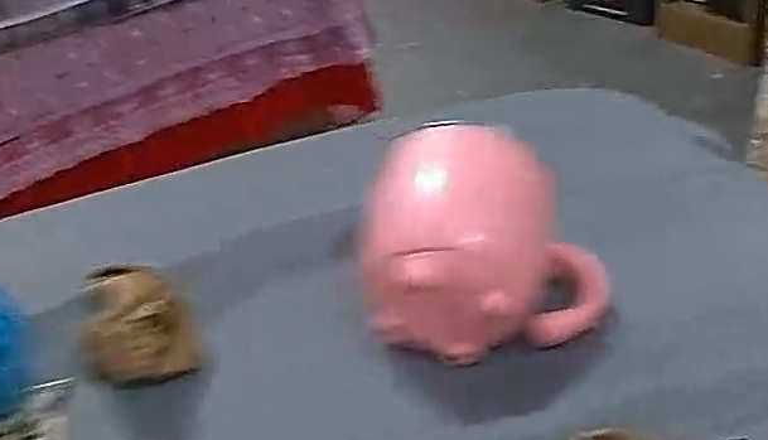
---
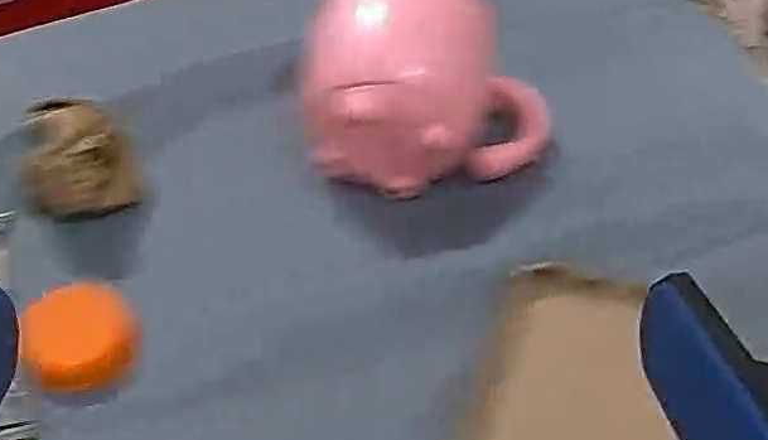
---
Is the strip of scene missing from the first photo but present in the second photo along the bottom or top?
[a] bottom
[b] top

[a]

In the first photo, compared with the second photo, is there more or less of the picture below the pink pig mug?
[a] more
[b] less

[b]

